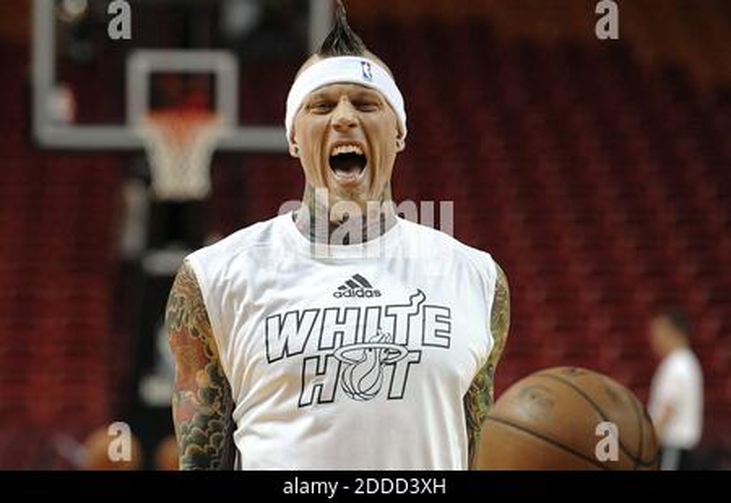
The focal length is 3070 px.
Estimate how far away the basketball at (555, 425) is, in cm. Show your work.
Edge pixels: (476, 449), (659, 447)
Actual size ~ 35.5 cm
Size in pixels = sqrt((659 - 476)**2 + (449 - 447)**2) = 183 px
Distance = focal length * actual size / size in pixels = 3070 * 35.5 / 183 = 595.5 cm
